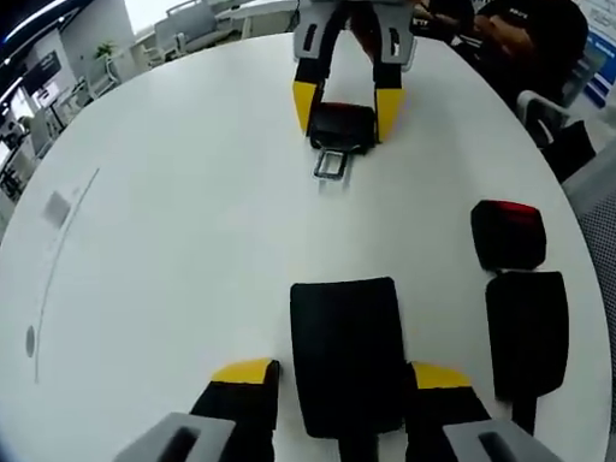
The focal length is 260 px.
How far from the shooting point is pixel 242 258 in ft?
0.524

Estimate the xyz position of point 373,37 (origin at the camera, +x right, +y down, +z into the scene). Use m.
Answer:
(0.052, -0.172, 0.172)

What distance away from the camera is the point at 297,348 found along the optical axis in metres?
0.097

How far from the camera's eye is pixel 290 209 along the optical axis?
176 millimetres

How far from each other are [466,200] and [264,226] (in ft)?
0.500

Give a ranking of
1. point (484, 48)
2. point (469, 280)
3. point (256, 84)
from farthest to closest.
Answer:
1. point (484, 48)
2. point (256, 84)
3. point (469, 280)

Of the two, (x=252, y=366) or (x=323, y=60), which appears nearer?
(x=252, y=366)

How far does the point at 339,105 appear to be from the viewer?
199 millimetres

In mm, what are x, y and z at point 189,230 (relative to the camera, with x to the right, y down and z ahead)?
(-89, -1, 177)

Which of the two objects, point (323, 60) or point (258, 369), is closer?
point (258, 369)

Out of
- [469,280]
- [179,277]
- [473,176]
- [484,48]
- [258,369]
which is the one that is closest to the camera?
[258,369]

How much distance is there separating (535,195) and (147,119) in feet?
1.614

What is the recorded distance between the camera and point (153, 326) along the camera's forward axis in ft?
0.456

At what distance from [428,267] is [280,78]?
30.0 cm

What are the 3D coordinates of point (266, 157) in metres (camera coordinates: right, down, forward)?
(-0.036, -0.063, 0.210)

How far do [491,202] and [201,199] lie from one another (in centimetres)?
21.1

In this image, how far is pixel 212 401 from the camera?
0.067 meters

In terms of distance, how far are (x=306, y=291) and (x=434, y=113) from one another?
9.53 inches

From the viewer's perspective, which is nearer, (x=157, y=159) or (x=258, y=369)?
(x=258, y=369)

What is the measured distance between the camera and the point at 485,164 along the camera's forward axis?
0.188m

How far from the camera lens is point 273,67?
0.328m

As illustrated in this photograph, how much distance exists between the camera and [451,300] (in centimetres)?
13.0

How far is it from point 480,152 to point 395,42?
5.15 inches
